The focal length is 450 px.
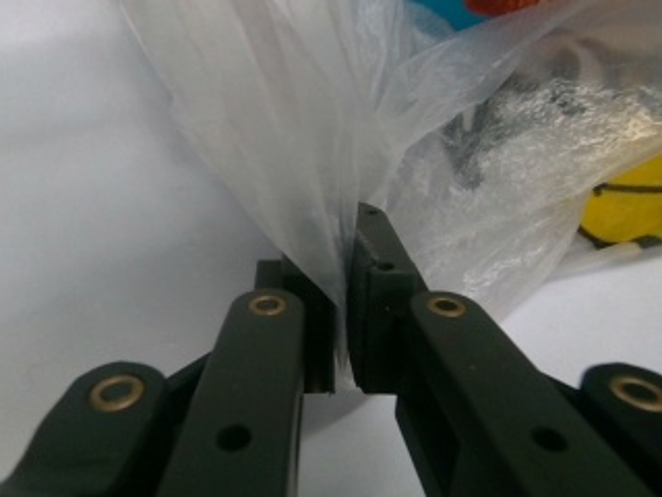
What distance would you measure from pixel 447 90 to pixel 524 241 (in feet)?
0.190

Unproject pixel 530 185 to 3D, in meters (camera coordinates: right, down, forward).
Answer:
(0.062, -0.020, 0.145)

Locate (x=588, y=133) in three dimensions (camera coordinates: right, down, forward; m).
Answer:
(0.087, -0.039, 0.158)

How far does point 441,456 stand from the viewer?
6.8 cm

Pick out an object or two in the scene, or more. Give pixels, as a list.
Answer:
- film (296, 125)

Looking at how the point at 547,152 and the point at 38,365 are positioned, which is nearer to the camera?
the point at 38,365

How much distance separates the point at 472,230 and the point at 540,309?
0.094ft

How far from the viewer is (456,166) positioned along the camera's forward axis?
0.469 ft

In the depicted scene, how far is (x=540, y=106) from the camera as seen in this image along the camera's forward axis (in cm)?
16.0

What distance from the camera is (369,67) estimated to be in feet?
0.509

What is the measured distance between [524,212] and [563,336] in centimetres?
3.9

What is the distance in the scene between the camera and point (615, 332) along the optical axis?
0.441ft

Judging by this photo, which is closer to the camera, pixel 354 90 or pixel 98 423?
pixel 98 423

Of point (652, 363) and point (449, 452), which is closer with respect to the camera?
point (449, 452)

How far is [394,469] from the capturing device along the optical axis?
0.101m

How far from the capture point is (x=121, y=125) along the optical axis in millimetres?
120

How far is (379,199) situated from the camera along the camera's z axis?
12.2 centimetres

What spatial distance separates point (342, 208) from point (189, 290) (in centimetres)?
4.3
